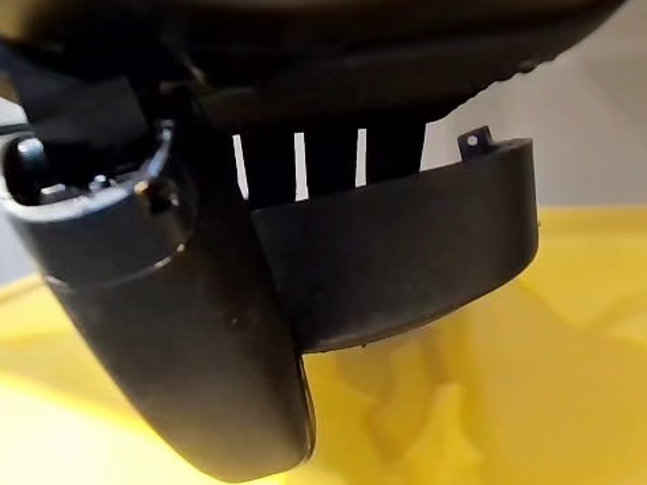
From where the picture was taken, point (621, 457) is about 0.14 meters away.
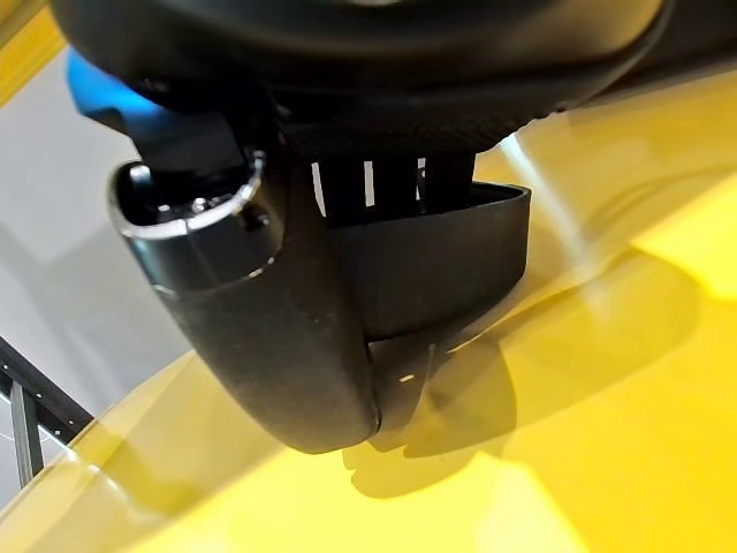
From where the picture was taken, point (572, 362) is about 0.10 meters away.
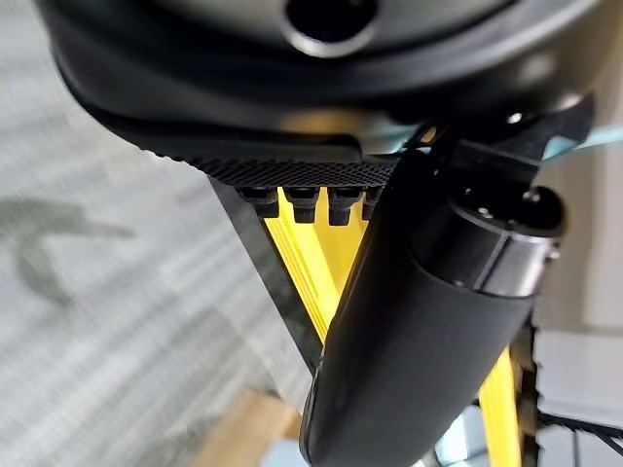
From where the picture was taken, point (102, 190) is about 0.55 meters away.
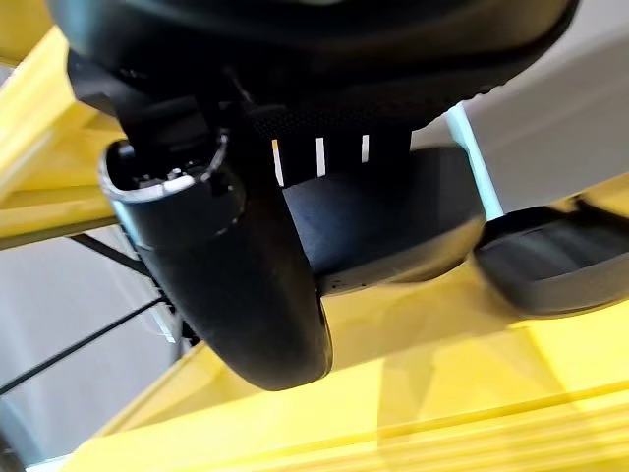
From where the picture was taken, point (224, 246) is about 0.06 meters away.
